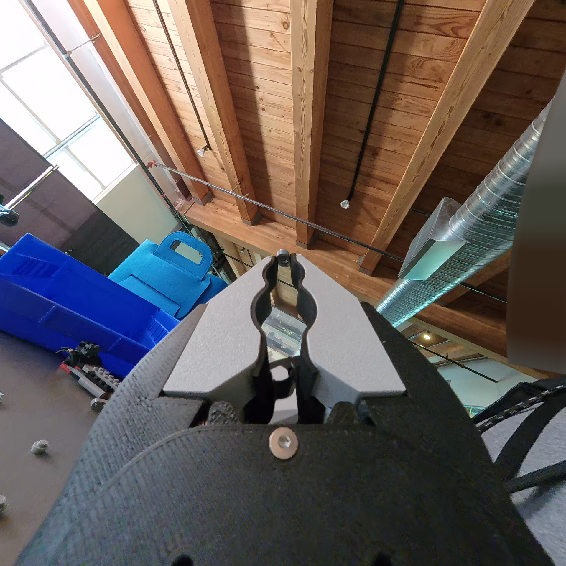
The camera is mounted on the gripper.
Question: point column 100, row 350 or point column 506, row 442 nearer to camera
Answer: point column 506, row 442

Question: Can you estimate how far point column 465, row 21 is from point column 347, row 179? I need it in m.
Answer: approximately 1.60 metres

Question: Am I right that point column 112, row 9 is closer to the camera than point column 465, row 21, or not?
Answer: no

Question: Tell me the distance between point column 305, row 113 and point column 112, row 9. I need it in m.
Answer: approximately 2.43 metres

